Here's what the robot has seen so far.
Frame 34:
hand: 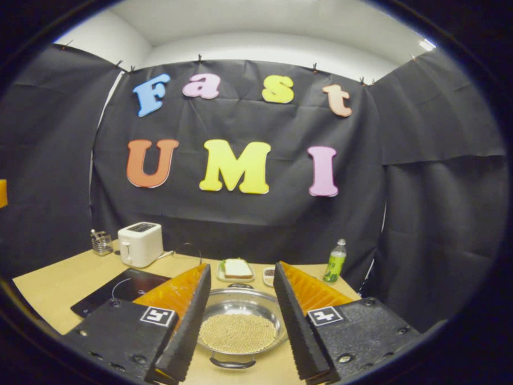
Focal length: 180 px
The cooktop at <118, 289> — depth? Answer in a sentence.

In this image, the depth of the cooktop at <118, 289> is roughly 0.317 m.

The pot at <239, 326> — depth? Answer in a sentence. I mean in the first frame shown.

The pot at <239, 326> lies at roughly 0.341 m from the camera.

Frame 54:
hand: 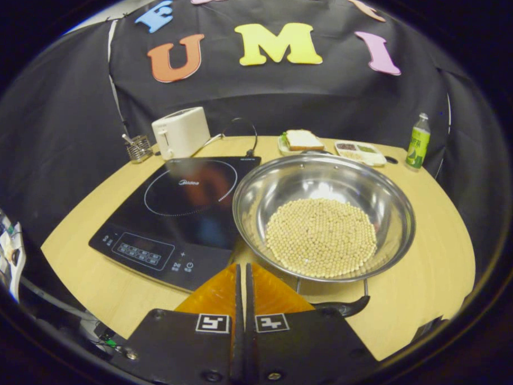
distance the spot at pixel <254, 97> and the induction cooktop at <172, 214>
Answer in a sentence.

A string stretched from the spot at pixel <254, 97> to the induction cooktop at <172, 214> would measure 0.691 m.

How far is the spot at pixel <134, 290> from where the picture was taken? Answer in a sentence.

In camera coordinates, the spot at pixel <134, 290> has a depth of 0.190 m.

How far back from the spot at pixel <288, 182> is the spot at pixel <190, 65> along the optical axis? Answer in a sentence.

Taking the spot at pixel <288, 182> as the reference, the spot at pixel <190, 65> is farther away by 0.246 m.

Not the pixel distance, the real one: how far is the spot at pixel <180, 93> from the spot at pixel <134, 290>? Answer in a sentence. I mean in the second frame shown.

The vector from the spot at pixel <180, 93> to the spot at pixel <134, 290> has a length of 0.881 m.

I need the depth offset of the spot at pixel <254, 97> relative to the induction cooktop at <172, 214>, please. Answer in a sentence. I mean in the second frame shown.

From the camera, the spot at pixel <254, 97> is more distant than the induction cooktop at <172, 214> by 0.430 m.

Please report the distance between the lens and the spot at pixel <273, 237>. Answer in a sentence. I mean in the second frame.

Relative to the camera, the spot at pixel <273, 237> sits at a depth of 0.266 m.

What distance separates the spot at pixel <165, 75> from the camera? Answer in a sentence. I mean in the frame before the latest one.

The distance between the lens and the spot at pixel <165, 75> is 0.846 m.

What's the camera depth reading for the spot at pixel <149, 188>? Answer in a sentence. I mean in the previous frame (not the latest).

The distance between the lens and the spot at pixel <149, 188> is 0.849 m.

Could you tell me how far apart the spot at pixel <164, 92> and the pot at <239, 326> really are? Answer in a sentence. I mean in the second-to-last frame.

The actual distance between the spot at pixel <164, 92> and the pot at <239, 326> is close to 1.336 m.

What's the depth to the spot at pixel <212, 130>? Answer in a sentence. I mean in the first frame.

From where the picture was taken, the spot at pixel <212, 130> is about 0.948 m away.

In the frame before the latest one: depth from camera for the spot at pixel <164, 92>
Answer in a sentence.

The range from the camera to the spot at pixel <164, 92> is 0.853 m.

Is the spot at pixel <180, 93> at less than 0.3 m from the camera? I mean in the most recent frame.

nope

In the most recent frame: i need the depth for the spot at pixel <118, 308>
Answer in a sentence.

The distance from the camera to the spot at pixel <118, 308> is 0.154 m.

